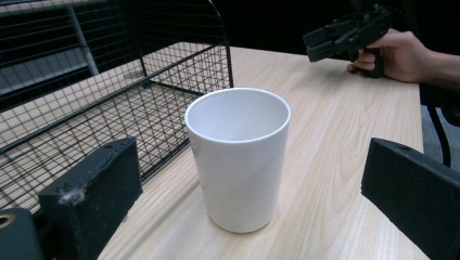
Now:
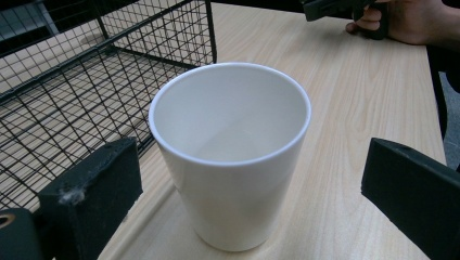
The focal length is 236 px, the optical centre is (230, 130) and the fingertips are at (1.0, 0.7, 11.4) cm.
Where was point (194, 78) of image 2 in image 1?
[215, 98]
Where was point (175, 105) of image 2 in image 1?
[199, 116]
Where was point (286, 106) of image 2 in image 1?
[279, 117]
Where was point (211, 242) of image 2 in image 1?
[221, 224]
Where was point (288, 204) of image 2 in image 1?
[284, 202]
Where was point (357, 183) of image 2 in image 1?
[345, 189]
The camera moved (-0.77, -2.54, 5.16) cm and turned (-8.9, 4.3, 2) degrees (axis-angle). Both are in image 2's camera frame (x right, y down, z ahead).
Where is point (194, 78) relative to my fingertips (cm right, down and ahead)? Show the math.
Same point in image 1: (215, 98)
Lens distortion: small
Without the rotation = (215, 98) rotated by (8.9, -4.3, -2) degrees = (194, 60)
Disparity in y = 60 - 78 = -18 px
Pixels from centre = 60 - 130 = -70 px
Depth = (focal length * move down - pixels from centre * move ahead) / disparity = (236 * (-2.54) - (-70) * 5.16) / (-18) = (-599.44 - (-361.2)) / (-18) = -238.24 / (-18) = 13.2 cm
Right of the camera = (x - centre x) * depth / focal length = (194 - 230) * 13.2 / 236 = -2.0 cm
Down from the camera = (y - centre y) * depth / focal length = (78 - 130) * 13.2 / 236 = -2.9 cm
From the fingertips = (right, down, depth) - fingertips = (-2.0, -2.9, 13.2) - (1.0, 0.7, 11.4) = (-3.0, -3.6, 1.8) cm
Between the fingers? no
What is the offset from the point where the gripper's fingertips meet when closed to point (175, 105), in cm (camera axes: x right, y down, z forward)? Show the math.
Same point in image 1: (199, 116)
Lens distortion: small
Without the rotation = (199, 116) rotated by (8.9, -4.3, -2) degrees = (179, 80)
Disparity in y = 80 - 105 = -25 px
Pixels from centre = 80 - 130 = -50 px
Depth = (focal length * move down - pixels from centre * move ahead) / disparity = (236 * (-2.54) - (-50) * 5.16) / (-25) = (-599.44 - (-258)) / (-25) = -341.44 / (-25) = 13.7 cm
Right of the camera = (x - centre x) * depth / focal length = (175 - 230) * 13.7 / 236 = -3.2 cm
Down from the camera = (y - centre y) * depth / focal length = (105 - 130) * 13.7 / 236 = -1.5 cm
From the fingertips = (right, down, depth) - fingertips = (-3.2, -1.5, 13.7) - (1.0, 0.7, 11.4) = (-4.2, -2.2, 2.3) cm
Between the fingers? no
